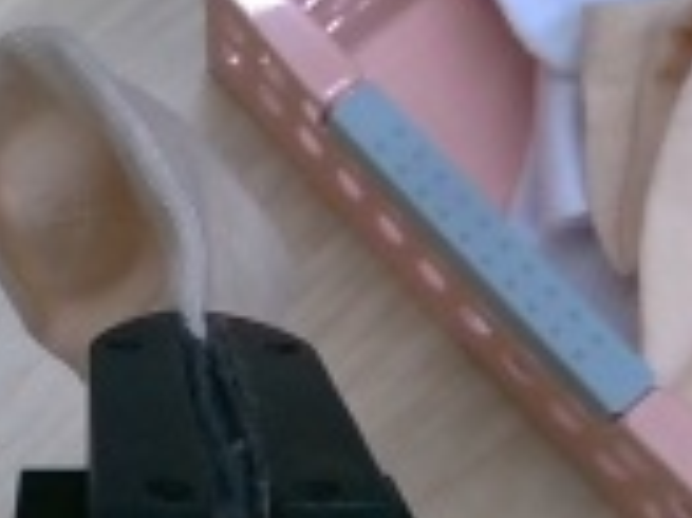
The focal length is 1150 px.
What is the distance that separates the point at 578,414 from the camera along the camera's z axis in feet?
0.892

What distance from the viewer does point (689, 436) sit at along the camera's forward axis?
0.722ft

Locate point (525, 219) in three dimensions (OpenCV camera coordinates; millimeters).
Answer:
(43, -9, 306)

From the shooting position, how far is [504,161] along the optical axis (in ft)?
1.059

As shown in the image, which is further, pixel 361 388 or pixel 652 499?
pixel 361 388

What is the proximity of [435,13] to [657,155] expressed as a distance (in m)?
0.088

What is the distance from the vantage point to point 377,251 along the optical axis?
308 mm

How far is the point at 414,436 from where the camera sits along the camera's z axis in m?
0.298

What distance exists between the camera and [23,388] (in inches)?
11.37

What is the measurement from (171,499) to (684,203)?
0.677 feet

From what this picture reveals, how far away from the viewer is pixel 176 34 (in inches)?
12.84

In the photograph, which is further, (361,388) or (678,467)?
(361,388)

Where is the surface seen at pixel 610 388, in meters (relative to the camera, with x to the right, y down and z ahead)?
(0.046, 0.024, 0.221)

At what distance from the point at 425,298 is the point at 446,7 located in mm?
85

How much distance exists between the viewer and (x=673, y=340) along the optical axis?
0.890 ft

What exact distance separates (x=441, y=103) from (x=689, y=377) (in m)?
0.097
